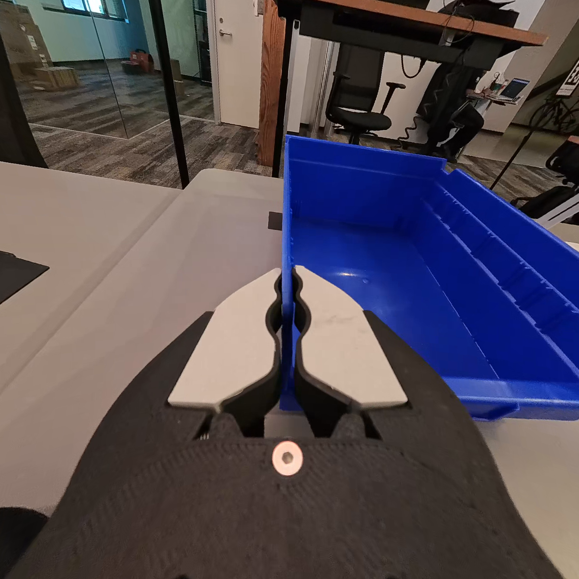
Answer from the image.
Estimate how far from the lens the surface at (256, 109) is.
approximately 3347mm
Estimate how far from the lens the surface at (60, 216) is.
approximately 363mm
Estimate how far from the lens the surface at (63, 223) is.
approximately 352mm
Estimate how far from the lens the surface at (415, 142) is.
approximately 3981mm
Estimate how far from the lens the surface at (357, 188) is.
approximately 336mm
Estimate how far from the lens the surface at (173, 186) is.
approximately 1905mm
